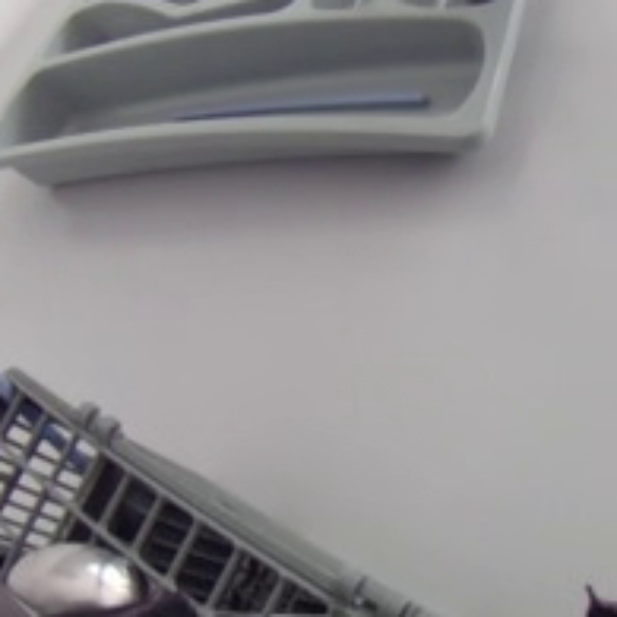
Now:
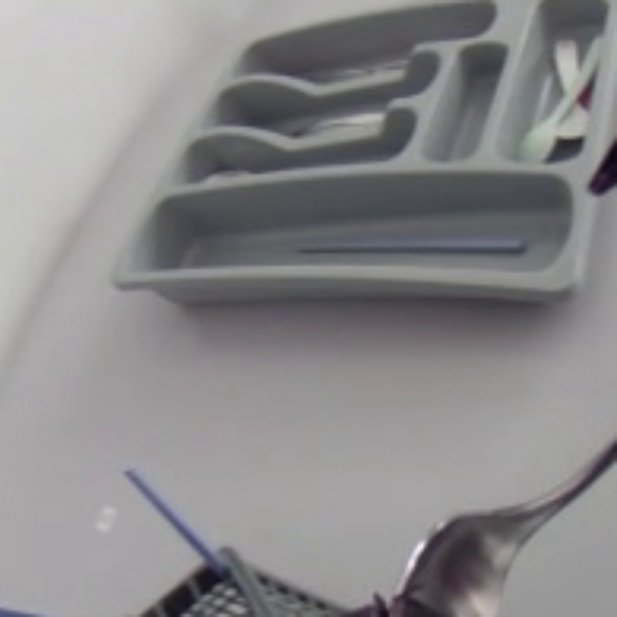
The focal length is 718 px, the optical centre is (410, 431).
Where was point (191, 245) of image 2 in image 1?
[65, 122]
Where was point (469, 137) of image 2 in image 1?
out of view
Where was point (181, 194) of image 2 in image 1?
[53, 66]
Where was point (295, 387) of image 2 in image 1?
[163, 263]
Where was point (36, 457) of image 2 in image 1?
out of view
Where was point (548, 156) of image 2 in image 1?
[456, 2]
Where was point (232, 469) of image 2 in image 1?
[91, 358]
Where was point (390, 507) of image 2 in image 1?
[262, 391]
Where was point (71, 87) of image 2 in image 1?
out of view
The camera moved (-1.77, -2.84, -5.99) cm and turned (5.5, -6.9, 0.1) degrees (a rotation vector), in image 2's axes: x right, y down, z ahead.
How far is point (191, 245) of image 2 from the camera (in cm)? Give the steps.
In image 1: (65, 122)
Lens distortion: too large to triangulate
Depth ~ 56.7 cm
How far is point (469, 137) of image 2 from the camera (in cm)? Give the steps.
In image 1: out of view, so can't triangulate
Depth ~ 47.1 cm
